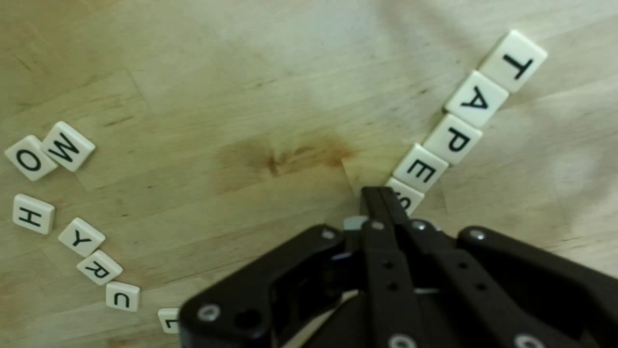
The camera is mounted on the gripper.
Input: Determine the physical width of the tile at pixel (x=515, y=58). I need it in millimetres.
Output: 19 millimetres
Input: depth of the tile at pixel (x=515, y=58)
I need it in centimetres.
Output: 14.1 centimetres
